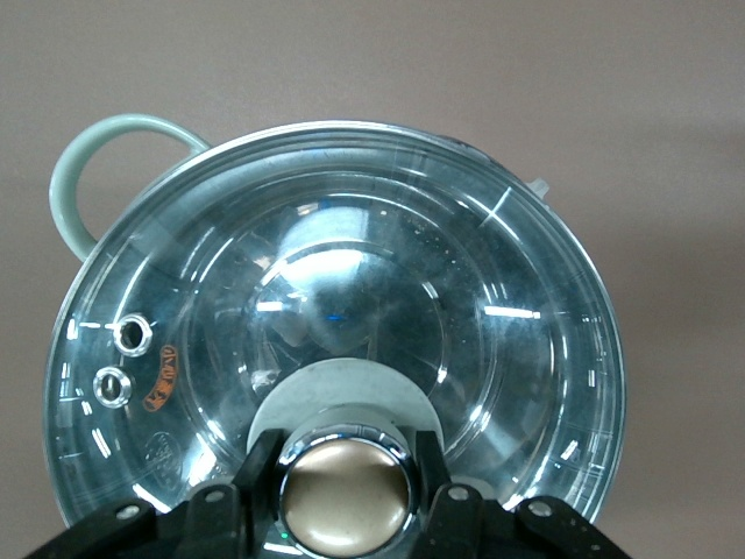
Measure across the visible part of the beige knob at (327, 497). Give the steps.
True span ≈ 3.8 cm
Opposite edges: (281, 497), (410, 497)
Span in the image = 410 − 281 = 129 px
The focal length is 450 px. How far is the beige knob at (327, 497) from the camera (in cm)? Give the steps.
Depth = focal length × true span ÷ span in the image = 450 × 3.8 ÷ 129 = 13.3 cm
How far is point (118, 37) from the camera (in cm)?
28.5
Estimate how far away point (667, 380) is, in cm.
35.6
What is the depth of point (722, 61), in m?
0.32
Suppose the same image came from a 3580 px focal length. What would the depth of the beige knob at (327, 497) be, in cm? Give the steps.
Depth = focal length × true span ÷ span in the image = 3580 × 3.8 ÷ 129 = 105.5 cm
